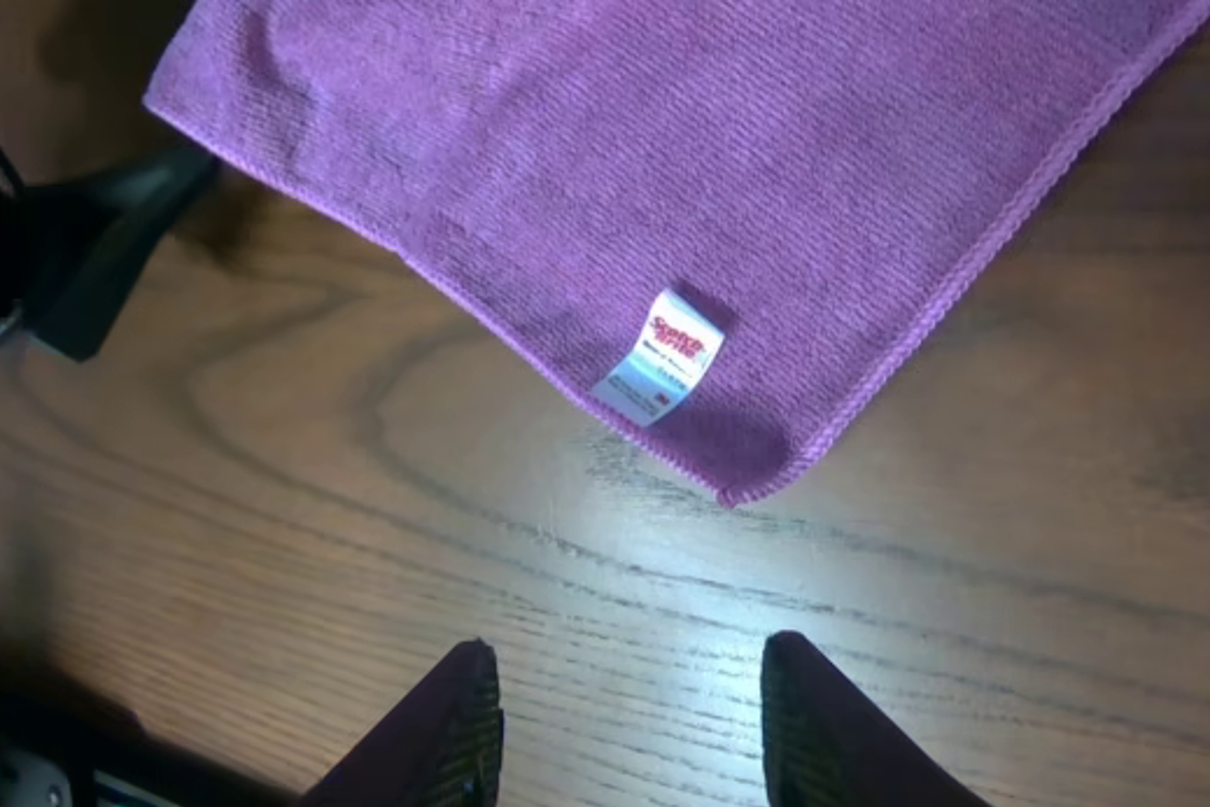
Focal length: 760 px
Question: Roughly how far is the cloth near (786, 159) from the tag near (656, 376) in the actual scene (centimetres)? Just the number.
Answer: 6

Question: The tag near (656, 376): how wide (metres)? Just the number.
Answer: 0.02

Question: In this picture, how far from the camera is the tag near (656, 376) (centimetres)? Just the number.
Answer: 21

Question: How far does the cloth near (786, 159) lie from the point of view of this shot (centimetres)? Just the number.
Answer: 19

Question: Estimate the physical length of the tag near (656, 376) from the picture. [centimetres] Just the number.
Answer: 3

